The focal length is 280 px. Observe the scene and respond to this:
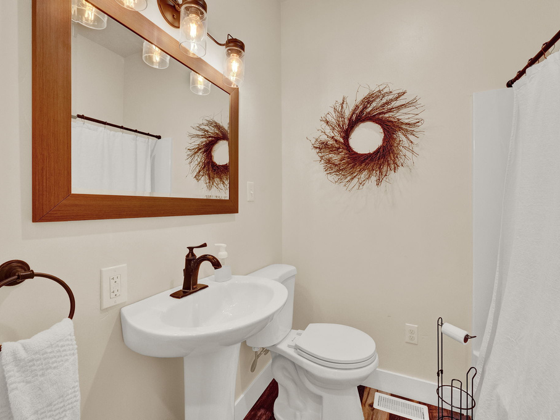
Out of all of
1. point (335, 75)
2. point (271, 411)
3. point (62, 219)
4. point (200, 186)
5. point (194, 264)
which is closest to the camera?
point (62, 219)

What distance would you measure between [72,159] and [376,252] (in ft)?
5.10

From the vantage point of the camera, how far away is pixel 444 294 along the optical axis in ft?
5.12

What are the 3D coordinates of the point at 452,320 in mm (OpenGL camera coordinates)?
(967, -618, -1549)

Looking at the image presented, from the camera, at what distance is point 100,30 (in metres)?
0.86

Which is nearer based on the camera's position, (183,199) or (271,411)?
(183,199)

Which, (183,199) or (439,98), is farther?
(439,98)

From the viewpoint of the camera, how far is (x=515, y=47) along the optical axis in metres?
1.41

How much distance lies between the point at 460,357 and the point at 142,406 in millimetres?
1579

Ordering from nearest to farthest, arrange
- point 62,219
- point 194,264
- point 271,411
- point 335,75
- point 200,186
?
point 62,219 < point 194,264 < point 200,186 < point 271,411 < point 335,75

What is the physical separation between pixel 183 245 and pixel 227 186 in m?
0.40

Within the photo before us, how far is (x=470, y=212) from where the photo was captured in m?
1.50

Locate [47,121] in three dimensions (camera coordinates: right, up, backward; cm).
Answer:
(-59, 23, -72)

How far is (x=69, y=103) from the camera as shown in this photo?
77cm

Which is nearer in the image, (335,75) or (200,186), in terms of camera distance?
(200,186)

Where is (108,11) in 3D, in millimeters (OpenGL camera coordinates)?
(-526, 611, -870)

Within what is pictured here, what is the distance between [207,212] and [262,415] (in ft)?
3.77

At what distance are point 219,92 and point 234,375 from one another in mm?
1226

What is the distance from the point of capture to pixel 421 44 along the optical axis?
1602 millimetres

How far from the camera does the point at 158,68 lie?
1055 mm

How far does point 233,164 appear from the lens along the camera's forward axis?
1.45 m

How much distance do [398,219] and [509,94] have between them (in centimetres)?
78

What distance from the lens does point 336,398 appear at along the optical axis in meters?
1.32
